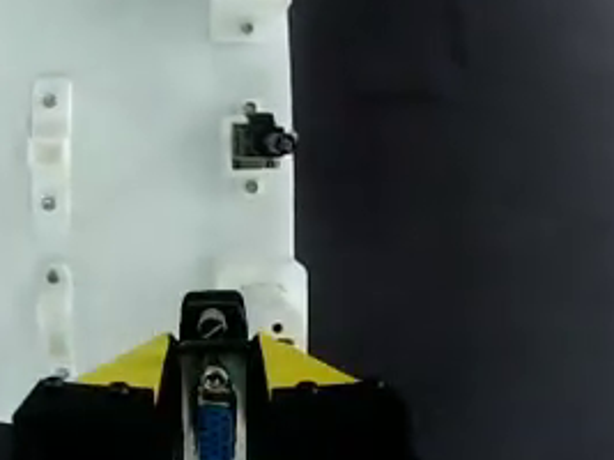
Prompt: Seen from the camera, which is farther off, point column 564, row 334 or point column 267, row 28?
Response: point column 564, row 334

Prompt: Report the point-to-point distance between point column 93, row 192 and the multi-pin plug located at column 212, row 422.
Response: 11 cm

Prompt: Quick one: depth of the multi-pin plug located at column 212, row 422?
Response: 10 cm

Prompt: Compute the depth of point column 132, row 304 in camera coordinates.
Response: 18 cm

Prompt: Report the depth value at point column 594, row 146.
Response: 24 cm

